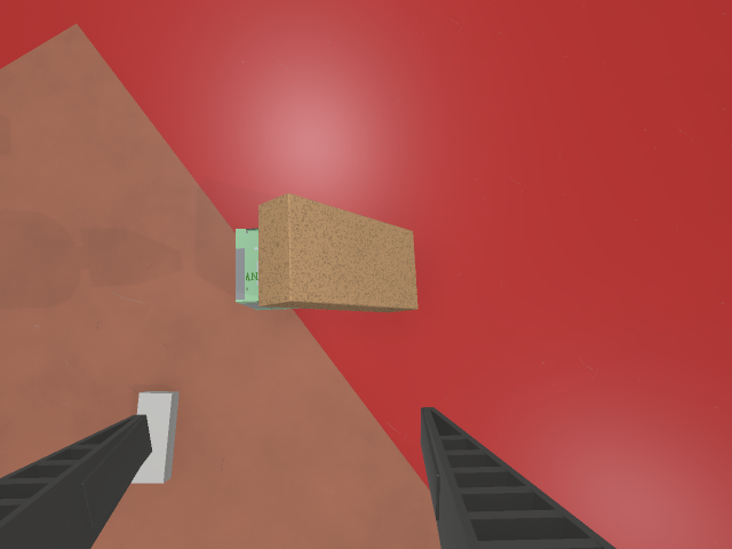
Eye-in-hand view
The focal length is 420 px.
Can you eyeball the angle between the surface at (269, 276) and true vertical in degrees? 47
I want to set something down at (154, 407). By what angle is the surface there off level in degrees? 0
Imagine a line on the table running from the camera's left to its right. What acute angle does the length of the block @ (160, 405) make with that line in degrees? 89
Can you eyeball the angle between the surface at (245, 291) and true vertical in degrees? 90
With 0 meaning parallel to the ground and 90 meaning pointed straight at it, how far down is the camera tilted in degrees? 80
